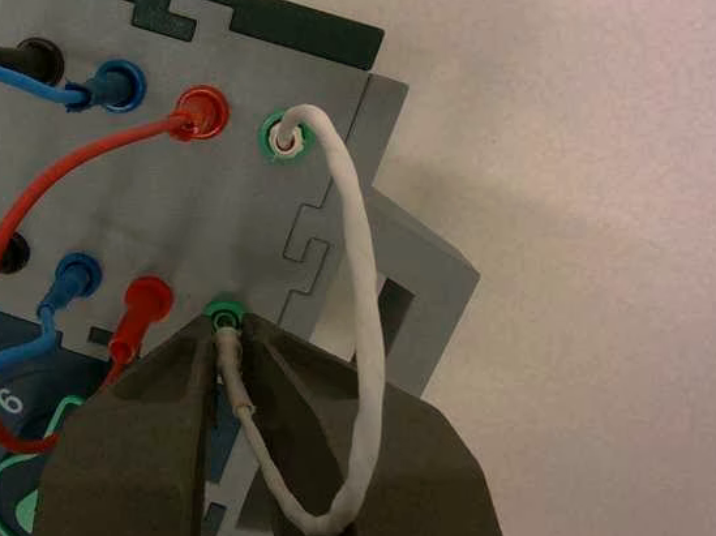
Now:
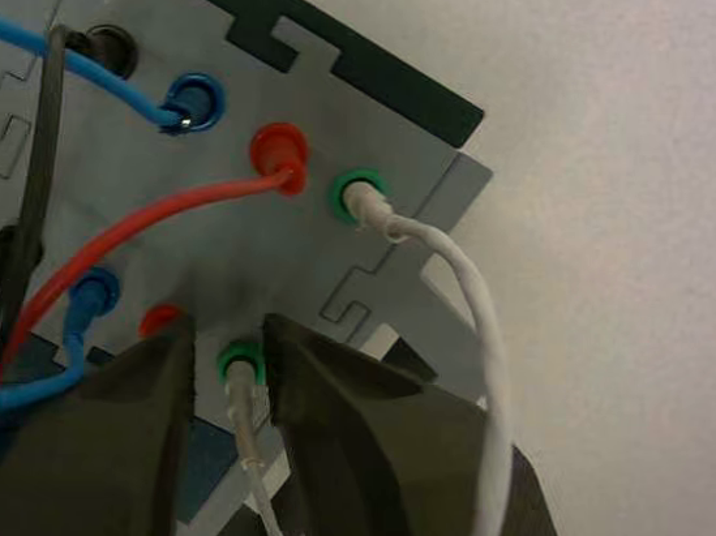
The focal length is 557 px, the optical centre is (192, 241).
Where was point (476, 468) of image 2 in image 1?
on the gripper
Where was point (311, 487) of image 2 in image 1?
on the gripper
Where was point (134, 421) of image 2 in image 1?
on the gripper
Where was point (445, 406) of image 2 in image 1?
on the gripper
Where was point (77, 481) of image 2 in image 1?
on the gripper
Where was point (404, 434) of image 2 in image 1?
on the gripper
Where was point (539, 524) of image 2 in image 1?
on the gripper
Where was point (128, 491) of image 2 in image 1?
on the gripper
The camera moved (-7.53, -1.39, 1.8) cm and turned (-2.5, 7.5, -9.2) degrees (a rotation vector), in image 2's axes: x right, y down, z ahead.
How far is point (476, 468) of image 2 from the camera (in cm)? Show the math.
In image 1: it moves with the camera, so can't triangulate
Estimated depth ≈ 7.1 cm
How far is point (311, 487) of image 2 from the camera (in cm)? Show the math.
In image 1: it moves with the camera, so can't triangulate
Estimated depth ≈ 10.9 cm
